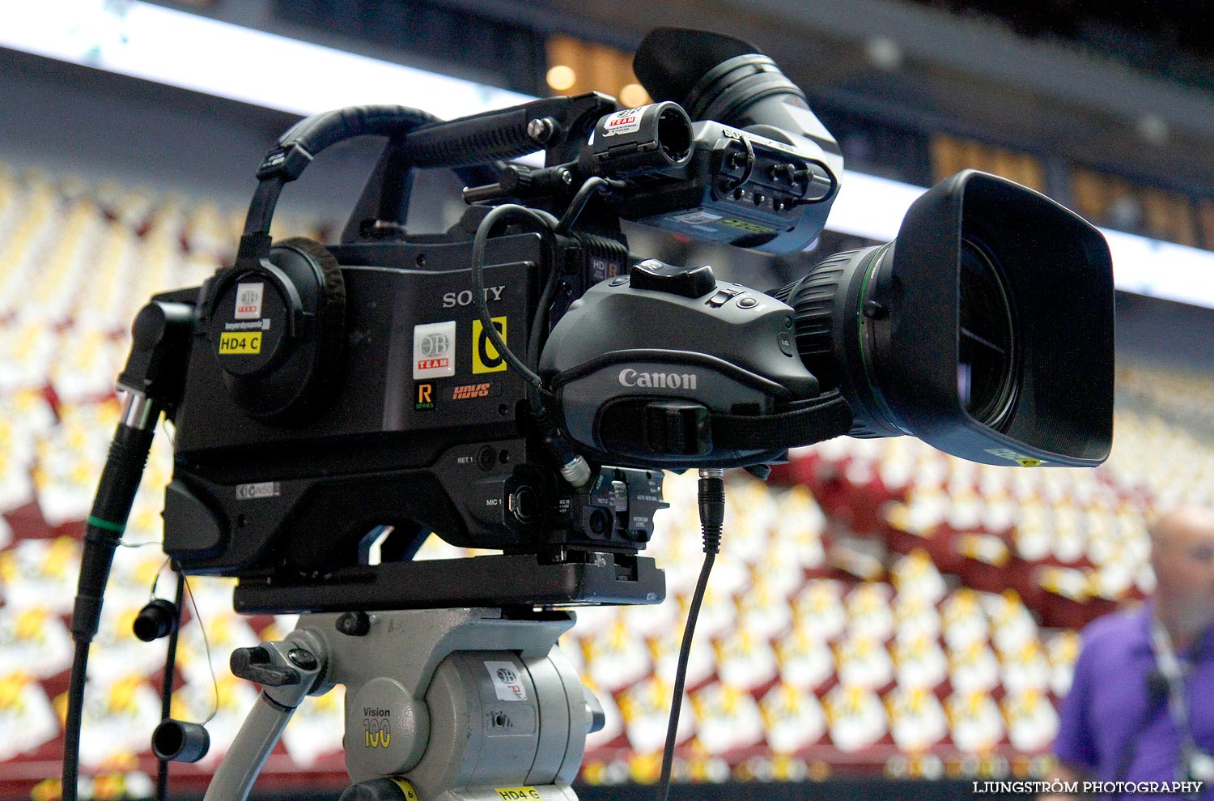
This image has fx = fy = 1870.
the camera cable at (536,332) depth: 1021 millimetres.
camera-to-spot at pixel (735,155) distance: 1037 millimetres.
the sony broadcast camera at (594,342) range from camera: 976 millimetres.
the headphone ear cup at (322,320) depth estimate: 1083 millimetres.
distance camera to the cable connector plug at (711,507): 1022 millimetres.
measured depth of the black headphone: 1078 millimetres.
